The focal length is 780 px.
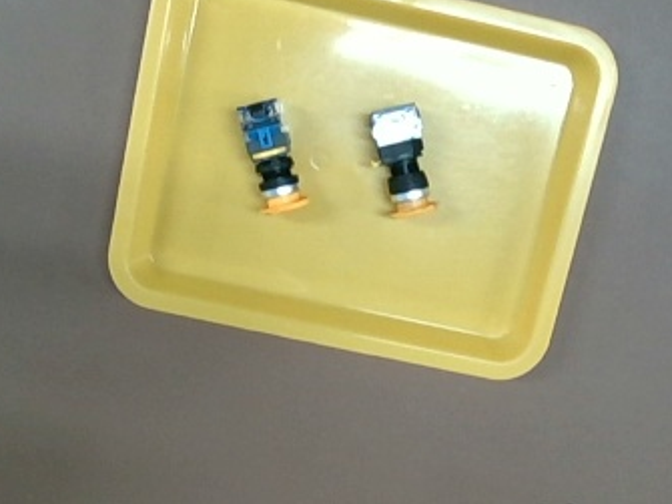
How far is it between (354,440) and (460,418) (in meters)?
0.086

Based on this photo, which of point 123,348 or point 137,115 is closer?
point 137,115

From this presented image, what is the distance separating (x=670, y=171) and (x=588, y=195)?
0.065 metres

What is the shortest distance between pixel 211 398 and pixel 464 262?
225mm

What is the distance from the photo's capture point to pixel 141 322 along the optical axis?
609 mm

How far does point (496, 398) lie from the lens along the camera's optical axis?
612 millimetres

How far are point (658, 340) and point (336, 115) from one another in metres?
0.306

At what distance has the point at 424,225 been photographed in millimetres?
590

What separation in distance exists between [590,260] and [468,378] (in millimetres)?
132

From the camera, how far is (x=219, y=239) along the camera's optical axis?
23.49 inches

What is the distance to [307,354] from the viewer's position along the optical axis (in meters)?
0.610

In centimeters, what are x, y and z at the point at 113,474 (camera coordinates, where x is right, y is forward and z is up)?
(-17.9, 63.2, -17.9)

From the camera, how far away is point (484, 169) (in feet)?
1.905

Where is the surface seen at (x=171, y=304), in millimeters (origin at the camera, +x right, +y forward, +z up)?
(-121, 581, -38)

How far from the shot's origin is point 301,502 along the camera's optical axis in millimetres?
632

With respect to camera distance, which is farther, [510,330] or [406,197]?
[510,330]

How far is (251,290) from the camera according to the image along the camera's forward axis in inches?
23.60

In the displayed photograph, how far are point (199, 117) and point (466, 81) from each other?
0.200 m

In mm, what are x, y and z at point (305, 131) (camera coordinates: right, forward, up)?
(-22, 580, 90)

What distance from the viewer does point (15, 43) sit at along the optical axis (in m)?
0.574

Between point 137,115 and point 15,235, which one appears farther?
point 15,235
